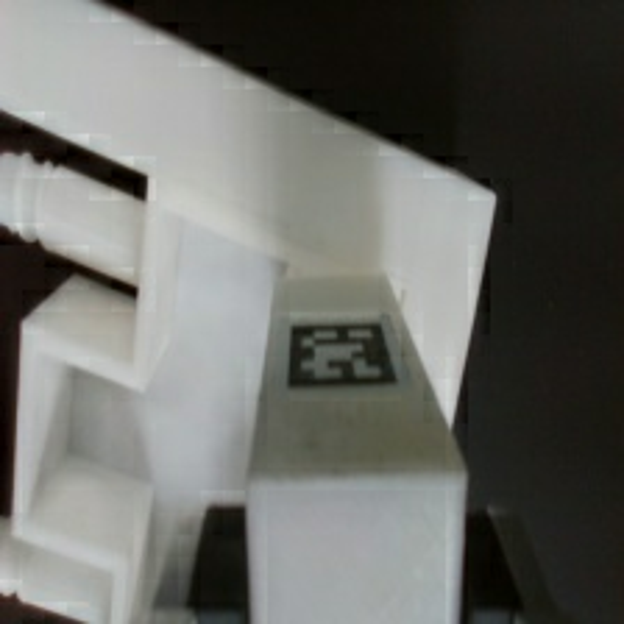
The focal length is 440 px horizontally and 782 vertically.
Checking: how far is the point at (391, 188) from my camera right now? 12.6 cm
How far away from the viewer does the point at (589, 491) sit? 18.3 cm
Range to the point at (48, 505)? 15.7 cm
Is it more than 8.7 cm from the camera to the point at (569, 530)? (Y/N) Y
How far away does the point at (71, 377) sit from the point where this was shot? 16.9 cm
Distance of the point at (561, 129) from the lens? 16.0 cm
Any idea how far the point at (569, 530) is from the point at (391, 188)? 12.6 cm
